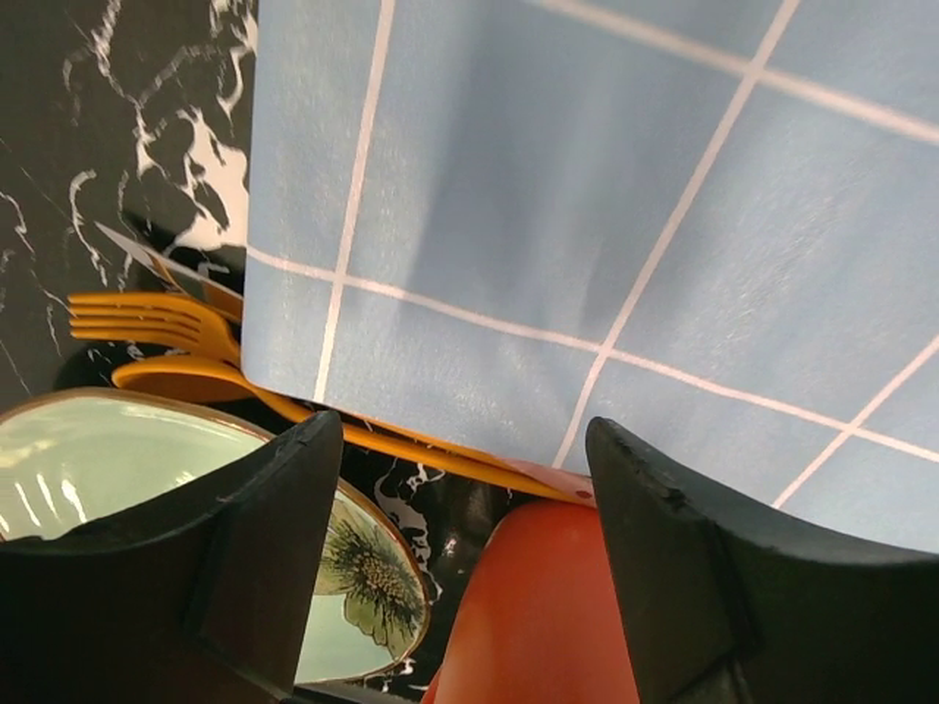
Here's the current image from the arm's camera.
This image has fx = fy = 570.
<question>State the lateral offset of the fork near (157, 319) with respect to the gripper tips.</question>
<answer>Just about 10.3 centimeters to the left.</answer>
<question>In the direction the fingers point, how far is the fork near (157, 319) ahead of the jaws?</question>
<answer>Around 4.9 centimeters forward.</answer>
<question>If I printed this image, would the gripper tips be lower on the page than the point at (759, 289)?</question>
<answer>Yes.</answer>
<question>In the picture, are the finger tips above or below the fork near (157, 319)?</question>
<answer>In the picture, the finger tips are below the fork near (157, 319).</answer>
